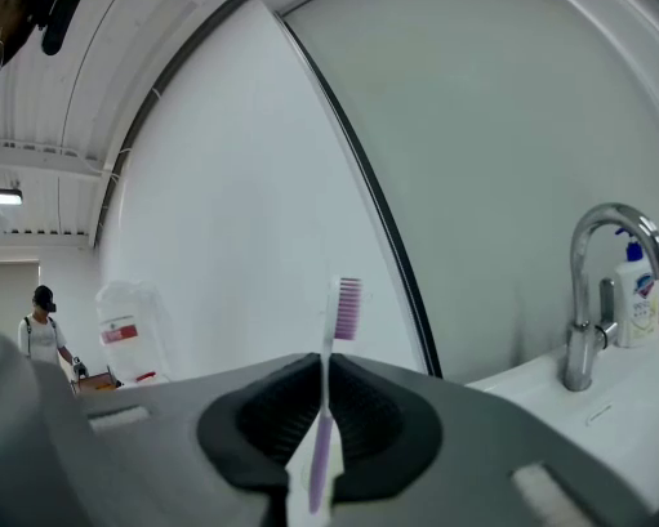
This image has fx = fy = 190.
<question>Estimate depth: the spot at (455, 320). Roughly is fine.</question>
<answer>38 cm</answer>
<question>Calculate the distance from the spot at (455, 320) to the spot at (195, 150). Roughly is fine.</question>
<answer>96 cm</answer>
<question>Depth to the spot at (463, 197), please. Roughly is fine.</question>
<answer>38 cm</answer>
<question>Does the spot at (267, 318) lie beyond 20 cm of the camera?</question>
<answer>yes</answer>
